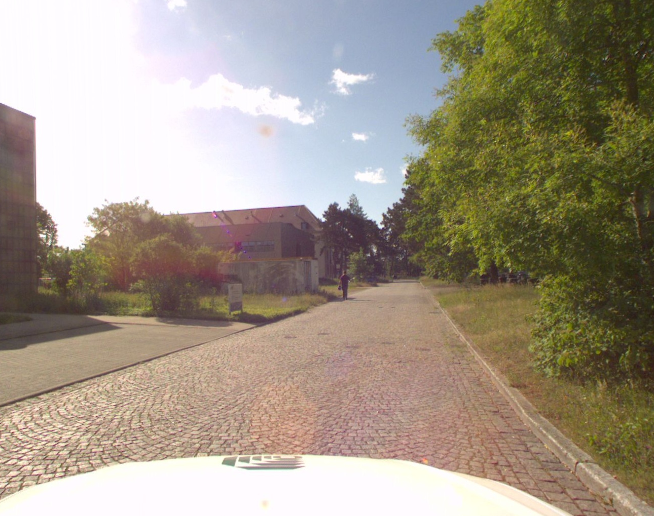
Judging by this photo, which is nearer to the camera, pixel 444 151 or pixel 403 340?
pixel 444 151

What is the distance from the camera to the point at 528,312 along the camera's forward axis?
833cm

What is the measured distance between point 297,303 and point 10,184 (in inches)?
628

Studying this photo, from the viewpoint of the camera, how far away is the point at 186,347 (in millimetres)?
10442

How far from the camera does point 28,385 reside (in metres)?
6.35

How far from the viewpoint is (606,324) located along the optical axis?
600 centimetres

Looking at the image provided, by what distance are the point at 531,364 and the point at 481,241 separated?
186cm

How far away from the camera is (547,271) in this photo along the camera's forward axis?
7.91 meters

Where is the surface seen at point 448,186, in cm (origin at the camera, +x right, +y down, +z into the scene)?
(175, -106, 780)

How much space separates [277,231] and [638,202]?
71434mm

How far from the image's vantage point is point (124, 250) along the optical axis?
103ft

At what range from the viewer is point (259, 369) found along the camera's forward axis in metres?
7.86

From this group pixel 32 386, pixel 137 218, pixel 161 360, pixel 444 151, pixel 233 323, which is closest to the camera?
pixel 32 386

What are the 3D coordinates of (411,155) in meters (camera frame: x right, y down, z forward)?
(1.17, -1.50, 7.58)

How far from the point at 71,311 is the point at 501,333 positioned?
51.2 ft

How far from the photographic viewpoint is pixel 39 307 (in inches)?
732

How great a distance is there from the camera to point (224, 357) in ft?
29.0

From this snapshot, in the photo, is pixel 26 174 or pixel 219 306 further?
pixel 26 174

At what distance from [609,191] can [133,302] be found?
17593mm

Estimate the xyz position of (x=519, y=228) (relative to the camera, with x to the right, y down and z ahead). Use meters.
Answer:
(2.34, -0.36, 6.61)

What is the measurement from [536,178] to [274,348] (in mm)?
5793

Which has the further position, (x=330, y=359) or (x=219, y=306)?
(x=219, y=306)

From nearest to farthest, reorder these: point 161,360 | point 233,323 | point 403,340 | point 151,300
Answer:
point 161,360, point 403,340, point 233,323, point 151,300
